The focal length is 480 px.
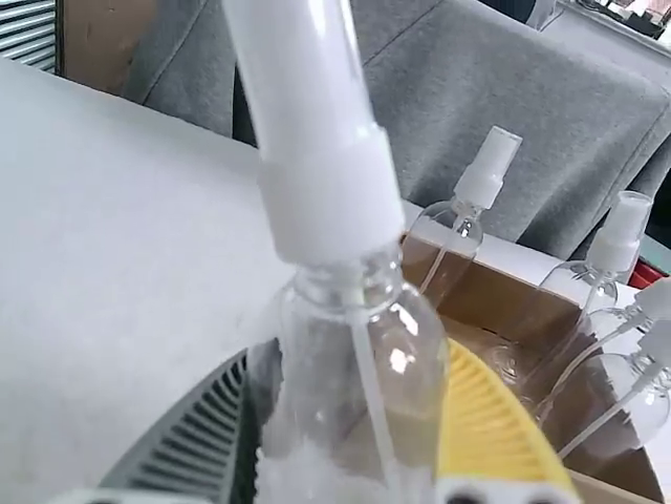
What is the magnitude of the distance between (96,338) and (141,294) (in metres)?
0.030

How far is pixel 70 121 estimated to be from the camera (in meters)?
0.291

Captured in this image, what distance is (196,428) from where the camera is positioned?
0.375 feet

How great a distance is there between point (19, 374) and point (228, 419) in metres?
0.119

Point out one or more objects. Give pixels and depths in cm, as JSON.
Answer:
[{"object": "held bottle", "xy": [356, 347], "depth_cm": 10.9}]

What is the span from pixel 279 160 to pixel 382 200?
2.3 centimetres

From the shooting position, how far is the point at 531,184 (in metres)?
0.393

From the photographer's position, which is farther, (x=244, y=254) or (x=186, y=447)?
(x=244, y=254)

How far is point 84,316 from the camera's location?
21.5 cm

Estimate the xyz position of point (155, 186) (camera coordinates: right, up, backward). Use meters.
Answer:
(-0.102, 0.037, -0.284)

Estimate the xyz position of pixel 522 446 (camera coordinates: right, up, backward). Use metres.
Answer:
(0.043, -0.044, -0.105)

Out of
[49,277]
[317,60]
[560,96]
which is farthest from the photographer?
[560,96]

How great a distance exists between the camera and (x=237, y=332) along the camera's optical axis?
9.49 inches

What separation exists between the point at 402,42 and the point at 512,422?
0.996 feet

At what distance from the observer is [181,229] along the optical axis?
271mm

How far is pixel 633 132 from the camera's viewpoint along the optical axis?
0.354 metres

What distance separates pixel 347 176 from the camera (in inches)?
3.70

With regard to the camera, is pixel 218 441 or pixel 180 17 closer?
pixel 218 441
